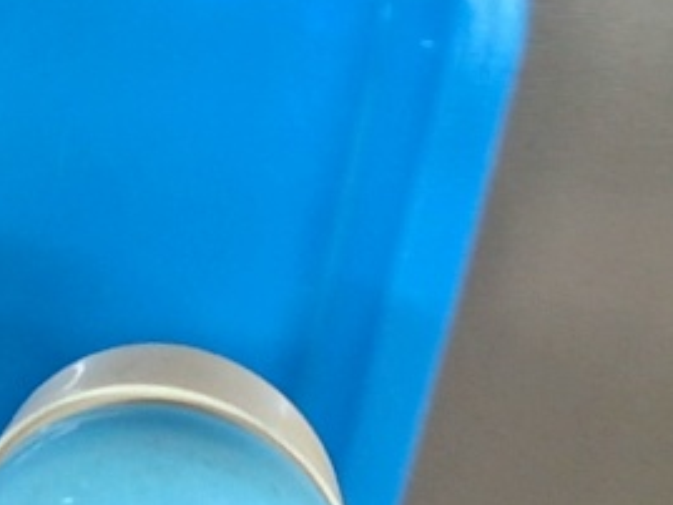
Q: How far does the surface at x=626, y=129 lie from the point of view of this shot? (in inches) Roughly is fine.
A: It's about 9 in away.
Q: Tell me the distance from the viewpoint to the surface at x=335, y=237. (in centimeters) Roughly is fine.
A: The camera is 23 cm from the surface at x=335, y=237.
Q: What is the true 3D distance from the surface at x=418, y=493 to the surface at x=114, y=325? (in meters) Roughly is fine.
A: Around 0.09 m.
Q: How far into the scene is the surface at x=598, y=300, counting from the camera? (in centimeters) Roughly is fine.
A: 25 cm, roughly.
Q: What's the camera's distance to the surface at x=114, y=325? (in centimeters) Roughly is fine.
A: Approximately 24 cm.
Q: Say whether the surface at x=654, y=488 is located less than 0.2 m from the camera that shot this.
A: no
